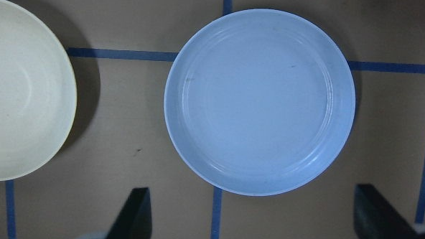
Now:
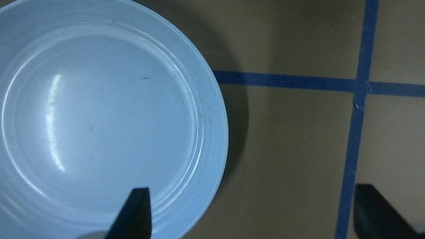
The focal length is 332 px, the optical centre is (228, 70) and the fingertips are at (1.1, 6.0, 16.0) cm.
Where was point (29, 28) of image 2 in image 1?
[219, 34]
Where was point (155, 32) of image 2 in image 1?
[304, 35]
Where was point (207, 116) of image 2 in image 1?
[335, 92]
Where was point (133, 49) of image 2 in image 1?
[285, 46]
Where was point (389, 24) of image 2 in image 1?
out of view
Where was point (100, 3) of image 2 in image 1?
[269, 16]
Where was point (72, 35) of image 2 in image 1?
[244, 38]
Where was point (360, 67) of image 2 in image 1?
out of view
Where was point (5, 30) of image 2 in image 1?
[206, 36]
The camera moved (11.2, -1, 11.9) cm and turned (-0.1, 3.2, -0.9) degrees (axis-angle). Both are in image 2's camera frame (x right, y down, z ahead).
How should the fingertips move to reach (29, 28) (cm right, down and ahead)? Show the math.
Same point in image 1: (219, 34)
Lens distortion: small
Without the rotation = (219, 34) rotated by (0.1, -3.2, 0.9) degrees = (201, 33)
Disparity in x = 201 - 29 = 172 px
Pixels from centre = 201 - 228 = -27 px
Depth = (focal length * move right - pixels from centre * move ahead) / disparity = (332 * 11.2 - (-27) * 11.9) / 172 = (3718.4 - (-321.3)) / 172 = 4039.7 / 172 = 23.5 cm
Right of the camera = (x - centre x) * depth / focal length = (29 - 228) * 23.5 / 332 = -14.1 cm
Down from the camera = (y - centre y) * depth / focal length = (28 - 70) * 23.5 / 332 = -3.0 cm
Offset = (right, down, depth) - fingertips = (-14.1, -3.0, 23.5) - (1.1, 6.0, 16.0) = (-15.2, -9.0, 7.5) cm
Between the fingers? no
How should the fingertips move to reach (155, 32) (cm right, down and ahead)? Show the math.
Same point in image 1: (304, 35)
Lens distortion: small
Without the rotation = (304, 35) rotated by (0.1, -3.2, 0.9) degrees = (285, 36)
Disparity in x = 285 - 155 = 130 px
Pixels from centre = 285 - 228 = 57 px
Depth = (focal length * move right - pixels from centre * move ahead) / disparity = (332 * 11.2 - 57 * 11.9) / 130 = (3718.4 - 678.3) / 130 = 3040.1 / 130 = 23.4 cm
Right of the camera = (x - centre x) * depth / focal length = (155 - 228) * 23.4 / 332 = -5.1 cm
Down from the camera = (y - centre y) * depth / focal length = (32 - 70) * 23.4 / 332 = -2.7 cm
Offset = (right, down, depth) - fingertips = (-5.1, -2.7, 23.4) - (1.1, 6.0, 16.0) = (-6.2, -8.7, 7.4) cm
Between the fingers? no
